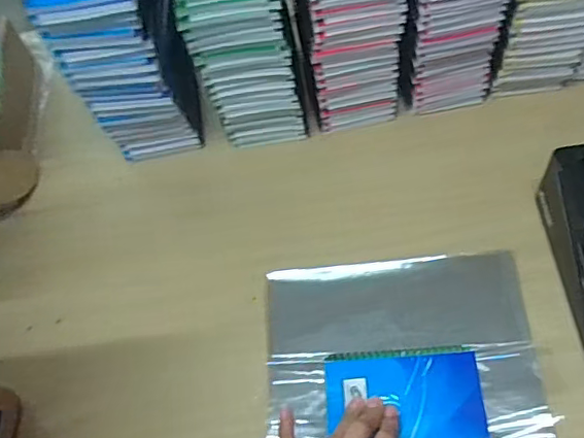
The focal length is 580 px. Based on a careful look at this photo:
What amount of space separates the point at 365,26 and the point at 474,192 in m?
0.398

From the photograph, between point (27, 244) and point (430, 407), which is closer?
point (430, 407)

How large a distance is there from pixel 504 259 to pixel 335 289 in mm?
176

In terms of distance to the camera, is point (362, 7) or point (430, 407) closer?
point (430, 407)

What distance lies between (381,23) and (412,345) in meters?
0.324

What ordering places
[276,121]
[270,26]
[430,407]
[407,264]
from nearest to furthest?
1. [430,407]
2. [270,26]
3. [407,264]
4. [276,121]

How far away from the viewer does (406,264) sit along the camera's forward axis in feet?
1.997

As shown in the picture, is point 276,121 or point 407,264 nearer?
point 407,264

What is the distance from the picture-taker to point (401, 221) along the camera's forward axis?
2.890ft

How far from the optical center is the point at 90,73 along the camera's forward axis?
1.943 feet

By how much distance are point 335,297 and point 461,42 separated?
0.999 feet

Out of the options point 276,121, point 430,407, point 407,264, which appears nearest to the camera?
point 430,407

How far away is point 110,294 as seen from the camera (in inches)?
26.99

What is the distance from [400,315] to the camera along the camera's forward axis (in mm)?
583

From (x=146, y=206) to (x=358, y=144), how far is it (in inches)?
12.48

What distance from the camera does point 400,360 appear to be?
50.1 cm

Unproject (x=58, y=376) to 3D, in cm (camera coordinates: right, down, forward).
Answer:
(-23.4, 15.9, 61.8)

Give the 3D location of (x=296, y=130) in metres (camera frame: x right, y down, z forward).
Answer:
(0.007, -0.106, 0.695)

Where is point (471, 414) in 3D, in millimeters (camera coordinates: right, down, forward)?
(148, 162, 466)

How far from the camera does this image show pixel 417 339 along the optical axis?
578mm

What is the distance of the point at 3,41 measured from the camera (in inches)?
30.35

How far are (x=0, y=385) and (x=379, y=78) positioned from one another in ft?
1.584

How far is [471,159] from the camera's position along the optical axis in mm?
860
